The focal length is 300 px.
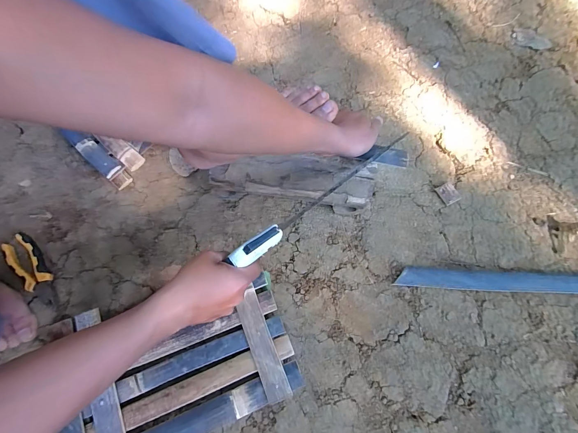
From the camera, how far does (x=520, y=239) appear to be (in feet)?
1.951

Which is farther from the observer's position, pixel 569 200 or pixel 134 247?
pixel 569 200

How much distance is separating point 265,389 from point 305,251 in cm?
23.3

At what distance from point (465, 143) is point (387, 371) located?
0.497m

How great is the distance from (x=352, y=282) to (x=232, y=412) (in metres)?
0.283

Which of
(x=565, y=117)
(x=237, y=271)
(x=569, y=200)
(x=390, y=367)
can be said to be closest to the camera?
(x=237, y=271)

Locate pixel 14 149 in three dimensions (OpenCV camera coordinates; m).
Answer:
(-0.578, -0.140, 0.640)

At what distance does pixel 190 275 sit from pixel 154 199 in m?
0.298

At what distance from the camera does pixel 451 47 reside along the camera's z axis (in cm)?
75.0

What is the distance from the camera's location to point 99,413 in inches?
17.47

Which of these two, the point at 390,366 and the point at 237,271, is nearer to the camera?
the point at 237,271

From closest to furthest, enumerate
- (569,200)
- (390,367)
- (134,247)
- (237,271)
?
(237,271) < (390,367) < (134,247) < (569,200)

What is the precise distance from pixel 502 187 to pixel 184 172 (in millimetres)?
653

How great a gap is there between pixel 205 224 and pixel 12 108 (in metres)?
0.431

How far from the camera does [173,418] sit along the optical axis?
0.461m

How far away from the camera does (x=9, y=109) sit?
162mm

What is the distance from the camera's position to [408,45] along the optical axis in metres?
0.741

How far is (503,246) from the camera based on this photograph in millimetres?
590

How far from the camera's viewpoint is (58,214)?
58.2cm

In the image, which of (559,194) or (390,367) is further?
(559,194)

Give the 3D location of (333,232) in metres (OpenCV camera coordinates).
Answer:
(0.085, 0.030, 0.581)

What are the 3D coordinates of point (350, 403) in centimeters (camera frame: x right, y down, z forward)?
(9.9, 30.2, 49.2)

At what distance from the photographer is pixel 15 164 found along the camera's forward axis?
2.084 feet
